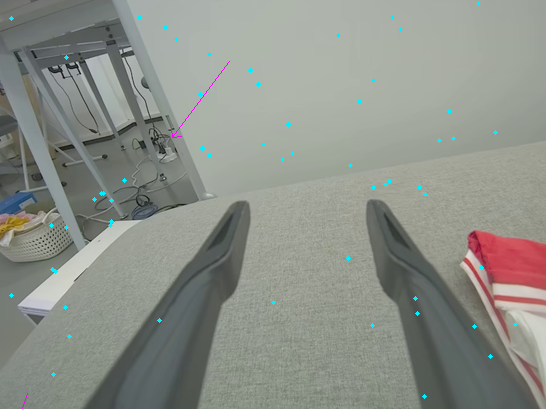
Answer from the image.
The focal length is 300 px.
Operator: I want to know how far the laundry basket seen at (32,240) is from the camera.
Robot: 116.8 cm
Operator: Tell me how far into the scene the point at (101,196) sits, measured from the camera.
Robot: 167.8 cm
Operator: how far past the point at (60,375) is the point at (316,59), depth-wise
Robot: 29.2 cm
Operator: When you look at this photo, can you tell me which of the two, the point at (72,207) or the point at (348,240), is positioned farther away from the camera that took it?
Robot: The point at (72,207)
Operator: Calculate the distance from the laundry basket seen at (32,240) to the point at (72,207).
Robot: 54.4 cm
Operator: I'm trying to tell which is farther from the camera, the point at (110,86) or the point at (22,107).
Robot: The point at (110,86)
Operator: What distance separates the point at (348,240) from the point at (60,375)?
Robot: 29.2 cm
